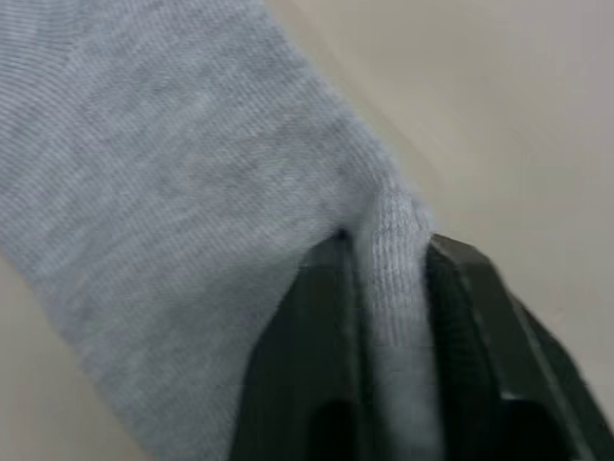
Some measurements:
Can you tell how far the socks at (x=189, y=198) is from the camera?
=> 94 mm.
Distance of the point at (x=307, y=231) from the lens?
=> 90 mm.
distance from camera to the point at (x=431, y=430)?
=> 67 mm.
Please report the distance between the lens and the point at (x=111, y=287).
=> 93 mm.
